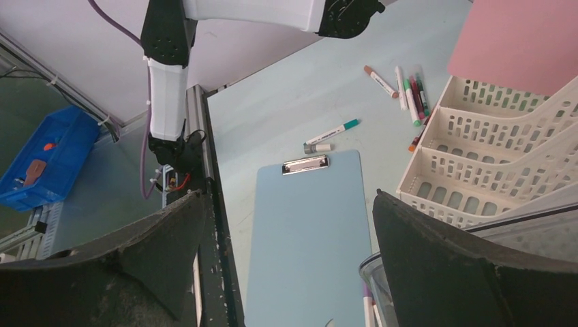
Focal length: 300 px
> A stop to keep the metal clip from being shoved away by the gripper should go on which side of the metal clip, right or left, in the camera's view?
right
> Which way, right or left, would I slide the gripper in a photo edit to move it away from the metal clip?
left
